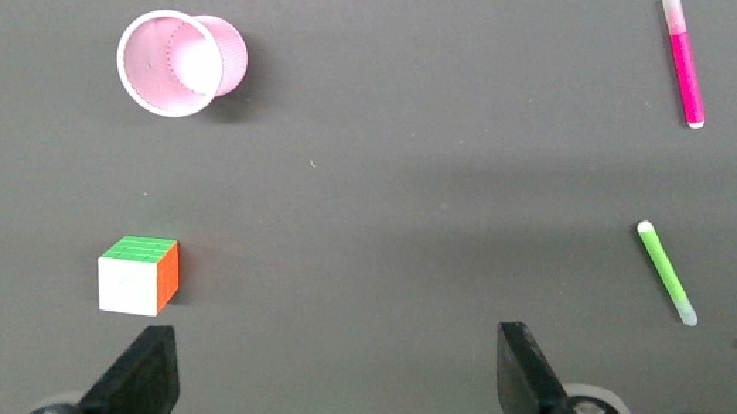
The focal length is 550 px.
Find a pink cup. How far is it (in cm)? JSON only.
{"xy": [181, 61], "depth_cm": 55.0}
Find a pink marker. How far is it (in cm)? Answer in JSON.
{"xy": [685, 62], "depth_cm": 53.0}
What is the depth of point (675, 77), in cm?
54.1
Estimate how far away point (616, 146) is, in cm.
56.0
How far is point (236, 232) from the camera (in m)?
0.602
